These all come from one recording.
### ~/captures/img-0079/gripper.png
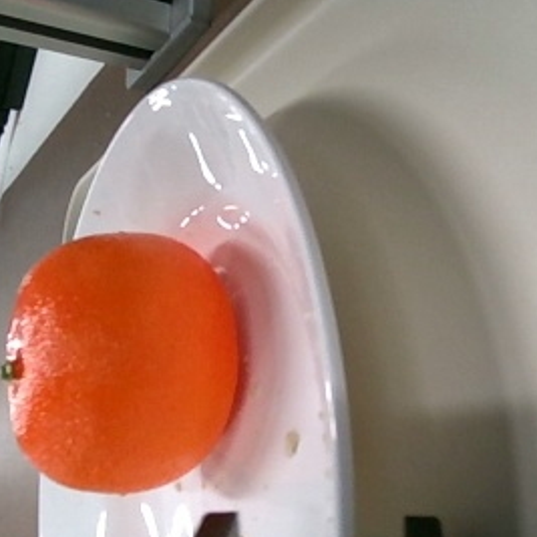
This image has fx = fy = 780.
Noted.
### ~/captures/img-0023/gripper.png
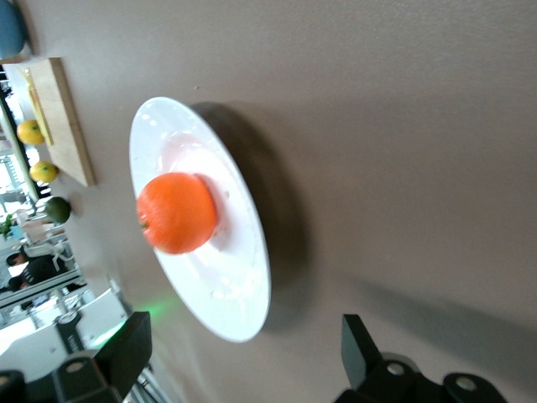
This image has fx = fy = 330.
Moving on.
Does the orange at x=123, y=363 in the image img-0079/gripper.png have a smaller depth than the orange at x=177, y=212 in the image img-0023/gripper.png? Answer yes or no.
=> yes
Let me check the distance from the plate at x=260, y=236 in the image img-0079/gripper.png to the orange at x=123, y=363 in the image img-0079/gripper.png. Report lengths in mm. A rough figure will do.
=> roughly 49 mm
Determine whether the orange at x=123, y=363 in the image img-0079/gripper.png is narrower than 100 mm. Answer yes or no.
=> yes
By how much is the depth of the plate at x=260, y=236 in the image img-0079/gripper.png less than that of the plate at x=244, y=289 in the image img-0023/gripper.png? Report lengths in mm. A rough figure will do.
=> 49 mm
